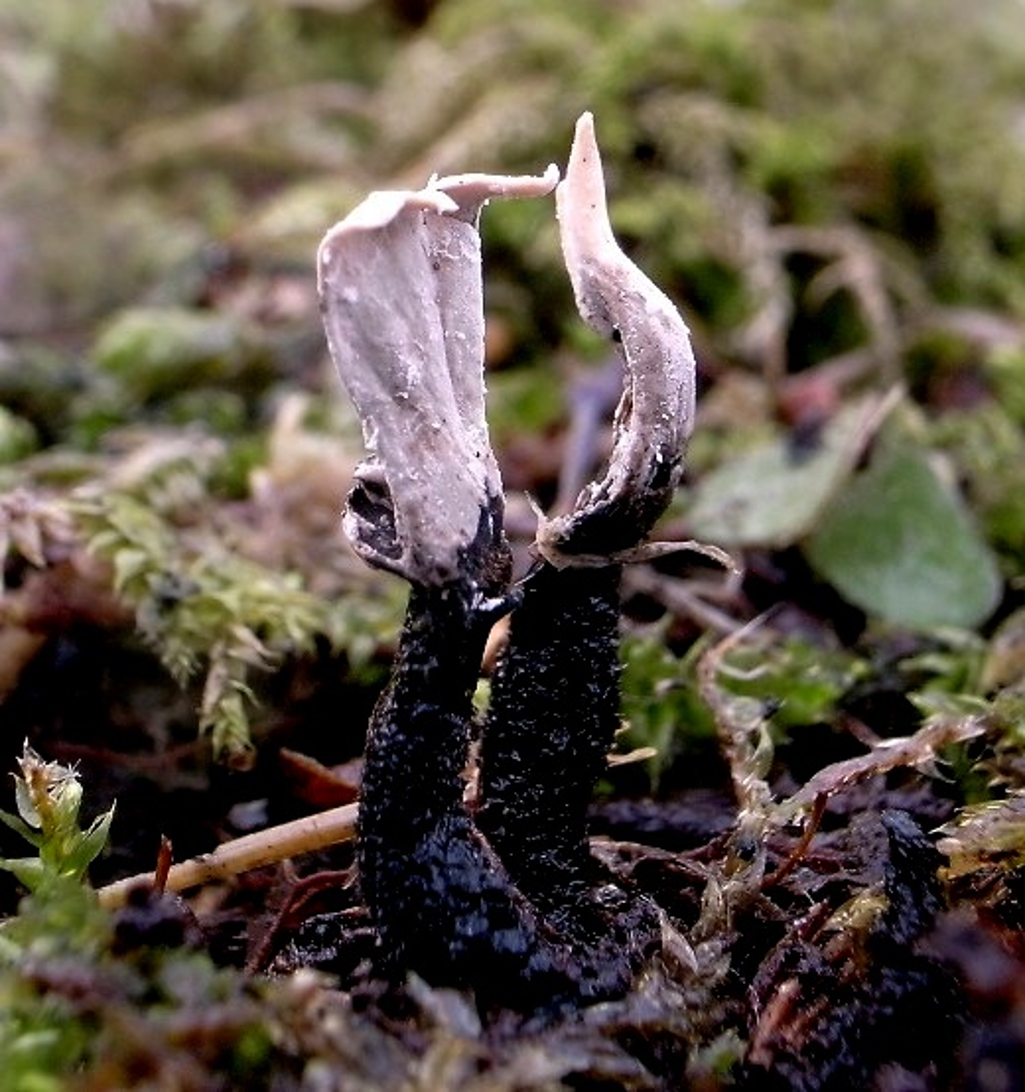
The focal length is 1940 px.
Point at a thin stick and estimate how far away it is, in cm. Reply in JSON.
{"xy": [247, 854], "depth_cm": 7.8}
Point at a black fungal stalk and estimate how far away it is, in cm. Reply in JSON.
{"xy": [454, 564], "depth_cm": 6.8}
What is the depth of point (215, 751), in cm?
8.7
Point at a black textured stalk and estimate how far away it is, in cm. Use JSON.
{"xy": [556, 753], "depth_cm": 7.3}
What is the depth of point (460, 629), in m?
0.07
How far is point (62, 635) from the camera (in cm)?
9.5
